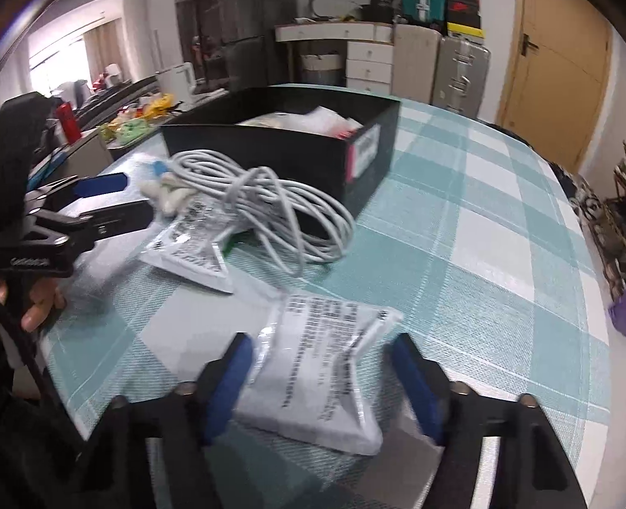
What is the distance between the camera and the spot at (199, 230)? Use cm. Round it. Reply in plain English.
The spot at (199, 230) lies at roughly 16 cm from the camera.

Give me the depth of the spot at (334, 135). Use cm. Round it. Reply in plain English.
The camera is separated from the spot at (334, 135) by 16 cm.

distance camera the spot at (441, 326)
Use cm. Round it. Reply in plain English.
The spot at (441, 326) is at a depth of 13 cm.

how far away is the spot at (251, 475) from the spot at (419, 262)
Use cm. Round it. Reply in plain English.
The distance of the spot at (419, 262) from the spot at (251, 475) is about 16 cm.

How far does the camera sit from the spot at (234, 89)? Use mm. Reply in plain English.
Looking through the camera, the spot at (234, 89) is about 2108 mm away.

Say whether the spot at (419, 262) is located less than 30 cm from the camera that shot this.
yep

